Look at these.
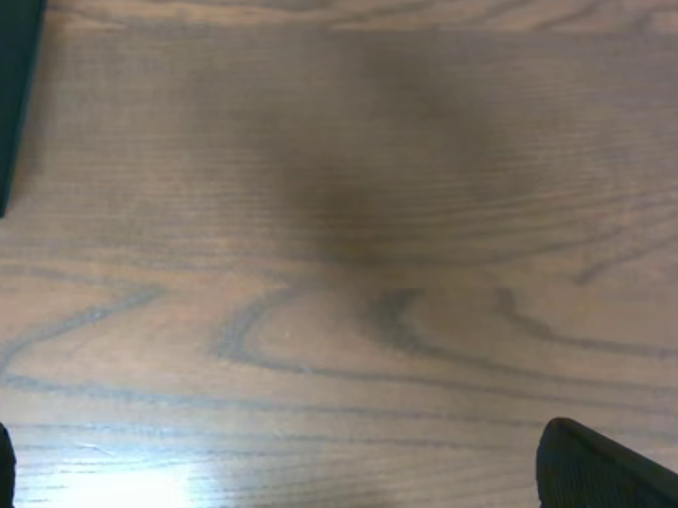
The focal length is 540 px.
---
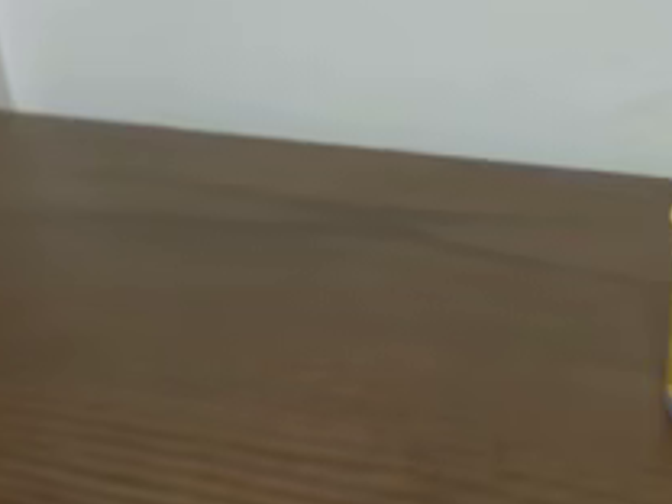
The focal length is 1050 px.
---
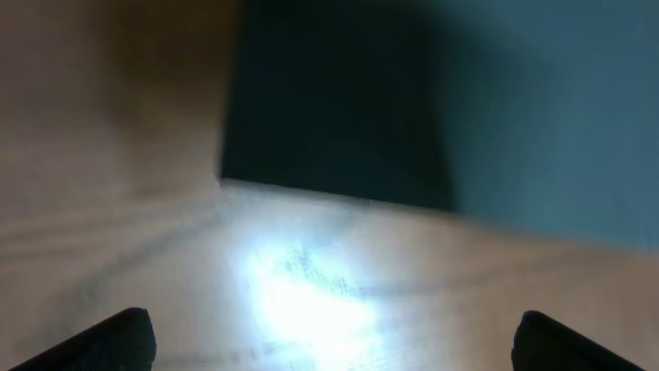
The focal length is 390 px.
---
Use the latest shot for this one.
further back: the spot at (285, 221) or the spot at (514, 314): spot at (514, 314)
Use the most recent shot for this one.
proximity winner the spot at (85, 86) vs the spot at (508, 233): spot at (85, 86)
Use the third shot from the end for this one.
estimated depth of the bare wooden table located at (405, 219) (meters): 0.352
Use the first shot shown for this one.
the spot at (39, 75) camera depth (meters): 0.333
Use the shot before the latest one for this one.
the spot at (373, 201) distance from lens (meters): 0.598
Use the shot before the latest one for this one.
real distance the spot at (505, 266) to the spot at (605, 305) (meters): 0.061
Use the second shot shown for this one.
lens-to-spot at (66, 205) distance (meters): 0.628
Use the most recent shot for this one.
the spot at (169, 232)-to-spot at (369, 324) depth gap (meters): 0.029
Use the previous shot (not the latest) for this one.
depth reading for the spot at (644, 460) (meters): 0.371
